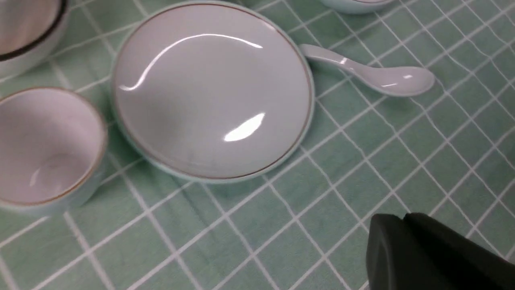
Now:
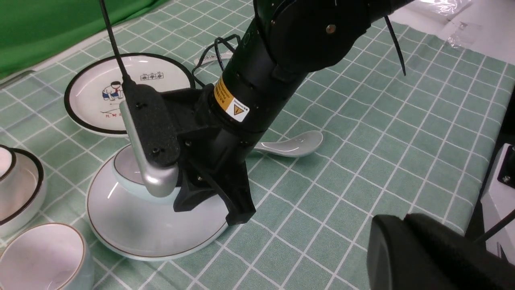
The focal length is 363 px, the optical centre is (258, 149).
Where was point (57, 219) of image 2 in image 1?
[68, 75]
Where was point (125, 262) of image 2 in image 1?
[144, 165]
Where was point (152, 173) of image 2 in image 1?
moved
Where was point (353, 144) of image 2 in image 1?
[455, 101]
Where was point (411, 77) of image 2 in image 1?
out of view
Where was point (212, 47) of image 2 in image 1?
out of view
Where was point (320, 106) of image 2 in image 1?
[430, 37]
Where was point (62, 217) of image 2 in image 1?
[74, 75]
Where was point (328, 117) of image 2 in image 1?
[435, 54]
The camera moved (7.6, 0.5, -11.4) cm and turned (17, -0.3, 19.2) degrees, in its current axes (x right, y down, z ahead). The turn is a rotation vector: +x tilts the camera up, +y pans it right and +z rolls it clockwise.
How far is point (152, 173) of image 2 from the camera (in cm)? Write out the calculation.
In image 1: it moved, so can't triangulate
Estimated depth ≈ 26.1 cm
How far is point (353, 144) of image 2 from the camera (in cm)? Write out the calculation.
In image 1: (455, 101)
Lens distortion: small
With the camera's turn undone = (455, 101) rotated by (-17, 0.3, -19.2) degrees = (445, 146)
Shift in x = 445 − 353 = 92 px
Pixels from centre = 445 − 258 = 187 px
Depth = (focal length × move right − pixels from centre × move ahead) / shift = (363 × 7.6 − 187 × (-11.4)) / 92 = (2758.8 − (-2131.8)) / 92 = 4890.6 / 92 = 53.2 cm
